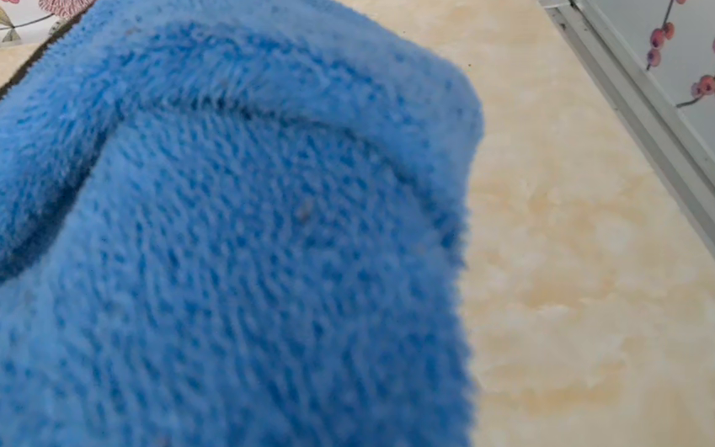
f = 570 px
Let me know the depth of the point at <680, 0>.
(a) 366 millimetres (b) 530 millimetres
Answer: b
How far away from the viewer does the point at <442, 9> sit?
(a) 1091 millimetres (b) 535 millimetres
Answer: b
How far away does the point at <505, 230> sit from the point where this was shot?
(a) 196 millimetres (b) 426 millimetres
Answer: b
